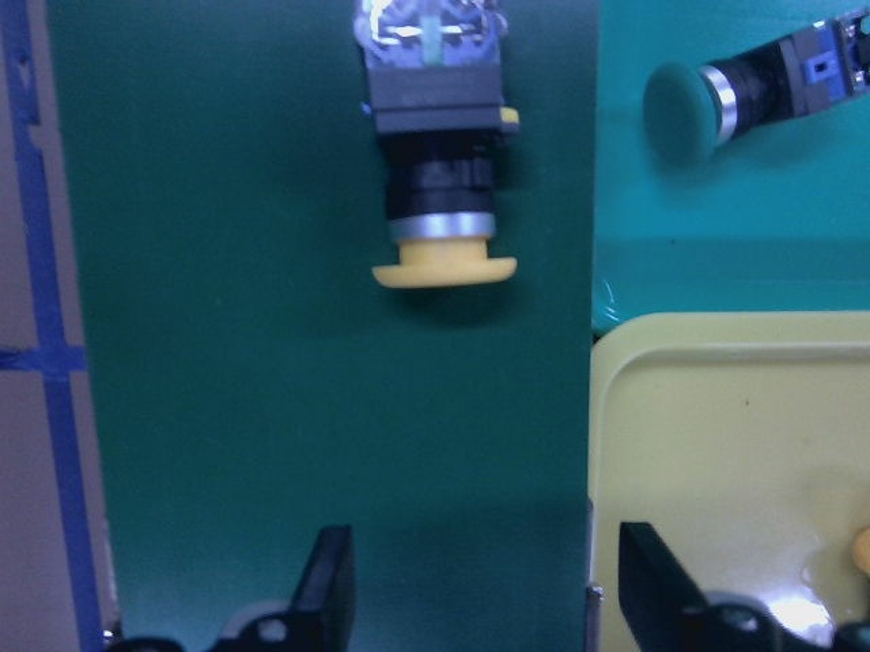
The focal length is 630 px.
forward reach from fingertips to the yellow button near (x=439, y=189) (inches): 0.4
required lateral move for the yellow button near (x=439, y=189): left
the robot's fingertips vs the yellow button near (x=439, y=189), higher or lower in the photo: lower
